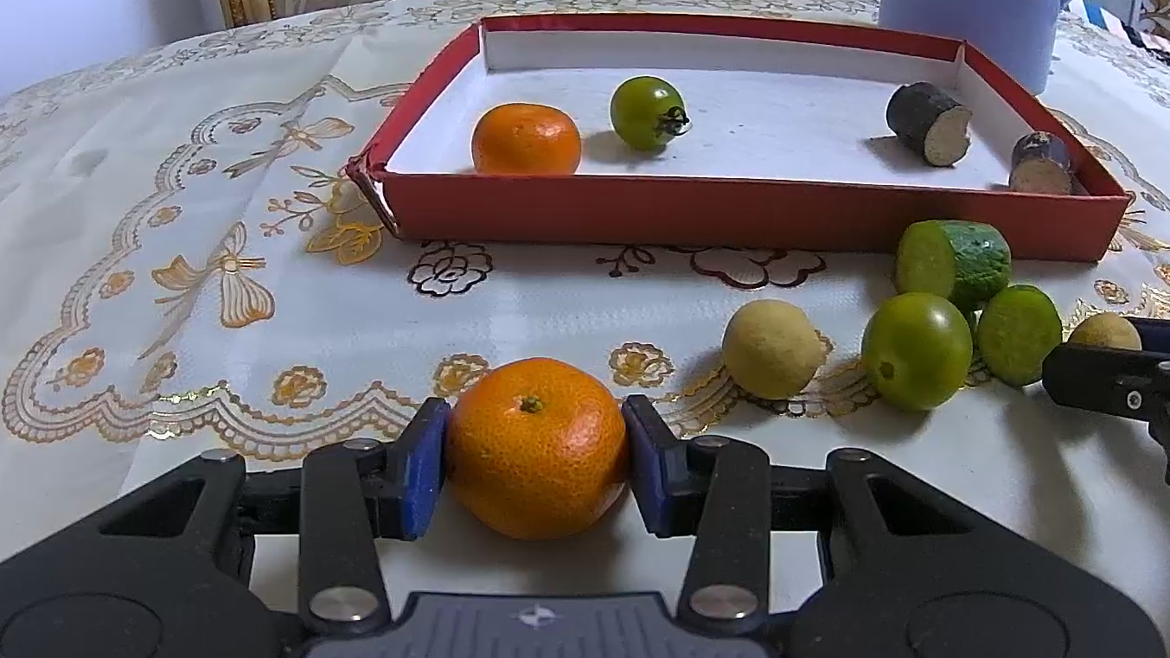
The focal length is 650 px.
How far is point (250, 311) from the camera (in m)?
0.218
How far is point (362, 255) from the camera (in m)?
0.245
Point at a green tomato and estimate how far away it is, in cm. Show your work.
Position in the image: (649, 118)
Edges: (625, 82), (668, 141)
Apparent span = √((668 − 625)² + (141 − 82)²) = 73 px
Physical span ≈ 3.4 cm
Distance from the camera = focal length × physical span / apparent span = 650 × 3.4 / 73 = 30.3 cm
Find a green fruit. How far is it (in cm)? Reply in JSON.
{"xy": [918, 348], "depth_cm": 15.4}
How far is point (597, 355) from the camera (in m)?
0.197
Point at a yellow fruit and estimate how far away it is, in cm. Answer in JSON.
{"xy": [774, 352], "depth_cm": 16.6}
